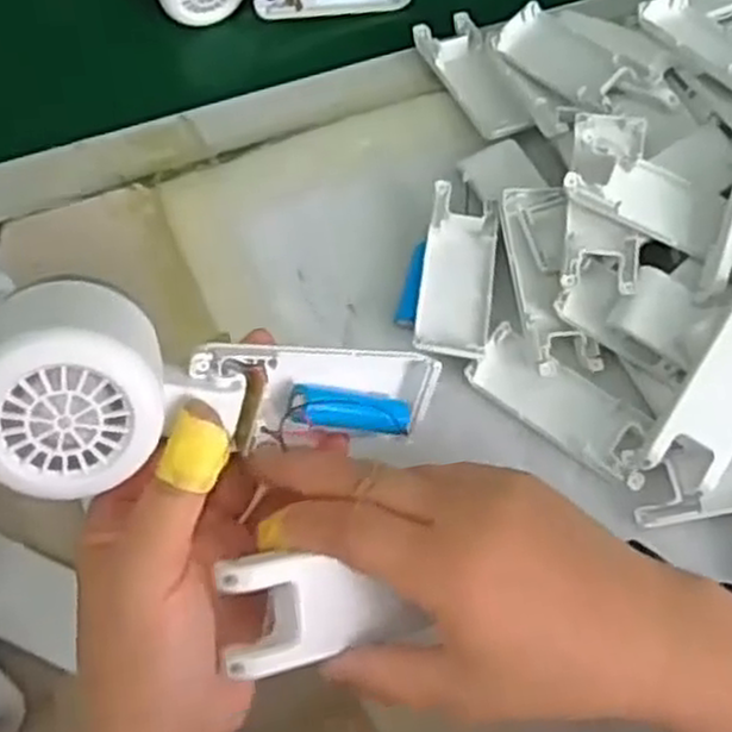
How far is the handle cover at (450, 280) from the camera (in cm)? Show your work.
Edges: (450, 181), (429, 353)
True size: about 9.5 cm
Apparent size = sqrt((450 - 429)^2 + (353 - 181)^2) = 173 px
Focal length: about 900 px
Depth = focal length * true size / apparent size = 900 * 9.5 / 173 = 49.4 cm
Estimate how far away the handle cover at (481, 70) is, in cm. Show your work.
Edges: (425, 25), (507, 138)
True size: about 8.7 cm
Apparent size = sqrt((507 - 425)^2 + (138 - 25)^2) = 140 px
Depth = focal length * true size / apparent size = 900 * 8.7 / 140 = 55.9 cm
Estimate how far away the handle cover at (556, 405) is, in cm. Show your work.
Edges: (473, 365), (643, 481)
True size: about 10.9 cm
Apparent size = sqrt((643 - 473)^2 + (481 - 365)^2) = 206 px
Depth = focal length * true size / apparent size = 900 * 10.9 / 206 = 47.6 cm
